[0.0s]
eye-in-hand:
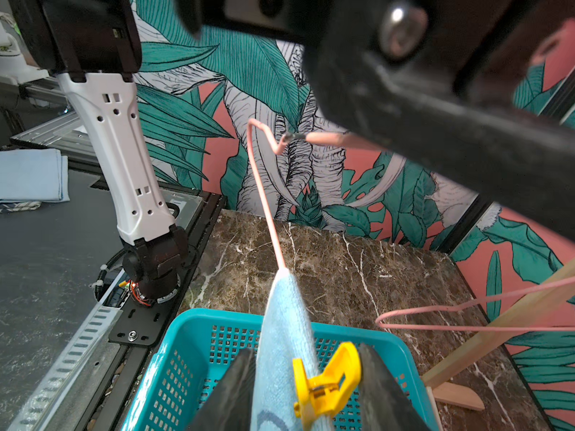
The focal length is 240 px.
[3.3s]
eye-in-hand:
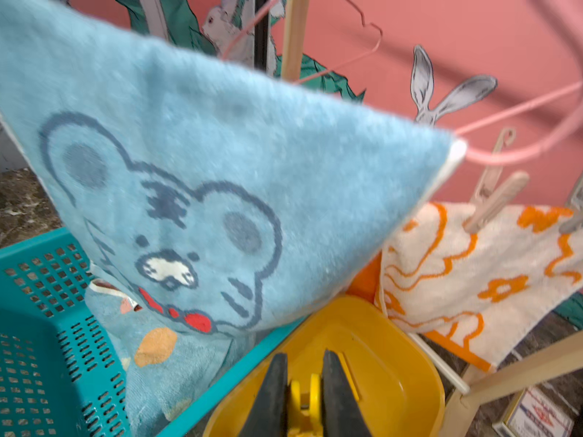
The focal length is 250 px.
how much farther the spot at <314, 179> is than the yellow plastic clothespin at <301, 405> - 29 millimetres
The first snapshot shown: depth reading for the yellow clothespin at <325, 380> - 93 millimetres
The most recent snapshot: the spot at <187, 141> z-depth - 121 millimetres
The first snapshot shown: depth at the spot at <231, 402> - 67 millimetres
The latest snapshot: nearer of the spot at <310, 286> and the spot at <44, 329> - The spot at <310, 286>
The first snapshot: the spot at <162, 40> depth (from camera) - 514 millimetres
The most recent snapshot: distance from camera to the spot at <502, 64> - 408 millimetres
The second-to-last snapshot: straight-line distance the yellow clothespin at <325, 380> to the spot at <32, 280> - 565 millimetres
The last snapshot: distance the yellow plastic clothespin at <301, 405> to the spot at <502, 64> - 573 millimetres
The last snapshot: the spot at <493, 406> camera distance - 314 millimetres
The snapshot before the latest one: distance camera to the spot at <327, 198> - 699 millimetres
